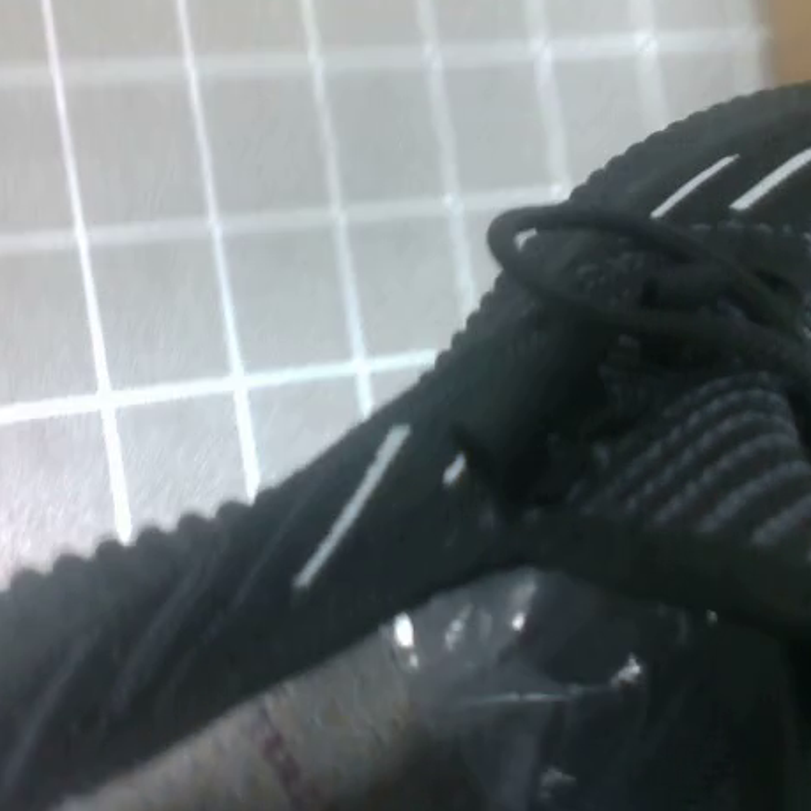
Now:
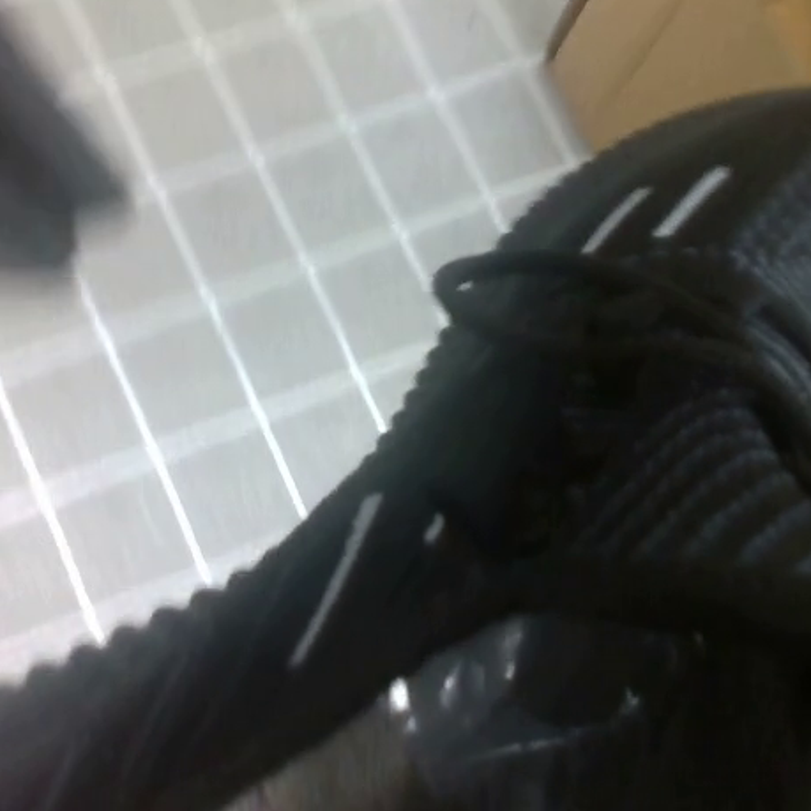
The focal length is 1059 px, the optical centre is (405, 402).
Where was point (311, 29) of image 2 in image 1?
out of view
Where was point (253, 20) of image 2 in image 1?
out of view
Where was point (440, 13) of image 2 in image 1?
out of view
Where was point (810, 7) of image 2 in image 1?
out of view
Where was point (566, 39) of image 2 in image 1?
out of view
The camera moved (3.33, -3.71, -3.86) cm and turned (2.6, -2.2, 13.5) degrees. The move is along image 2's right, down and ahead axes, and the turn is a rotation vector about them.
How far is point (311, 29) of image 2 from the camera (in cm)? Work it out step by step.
Match in image 1: out of view, so can't triangulate
Estimated depth ≈ 42.3 cm
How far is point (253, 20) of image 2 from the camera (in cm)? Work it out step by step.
Match in image 1: out of view, so can't triangulate
Estimated depth ≈ 41.9 cm
